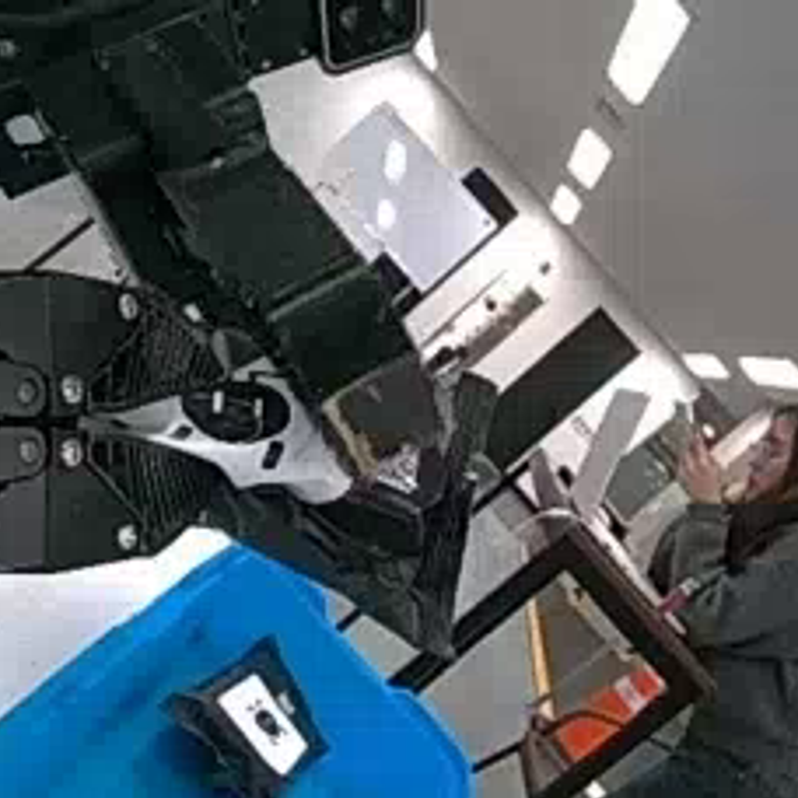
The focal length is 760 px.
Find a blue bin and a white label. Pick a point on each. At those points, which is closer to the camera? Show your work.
Blue bin: pixel (75, 771), depth ~ 37.4 cm
White label: pixel (250, 705), depth ~ 46.1 cm
Comparison: 37.4 < 46.1
Closer to the camera: blue bin
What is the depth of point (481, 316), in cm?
708.4
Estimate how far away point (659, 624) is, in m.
1.21
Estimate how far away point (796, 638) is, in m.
1.25
